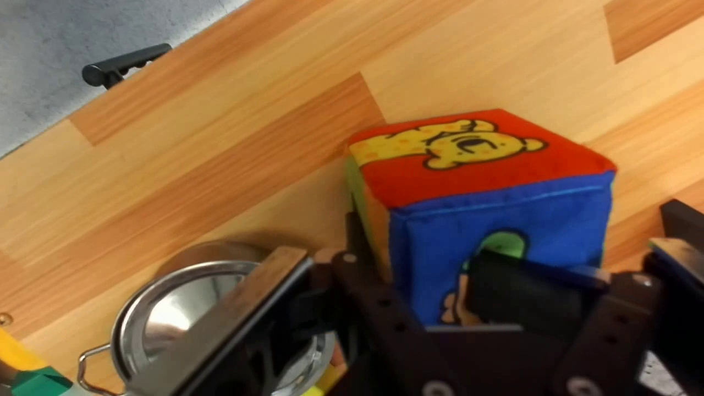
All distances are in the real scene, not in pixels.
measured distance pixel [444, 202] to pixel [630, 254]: 17.4cm.
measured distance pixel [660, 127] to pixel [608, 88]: 3.6cm.
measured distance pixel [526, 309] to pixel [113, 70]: 34.6cm.
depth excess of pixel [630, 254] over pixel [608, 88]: 3.9cm.
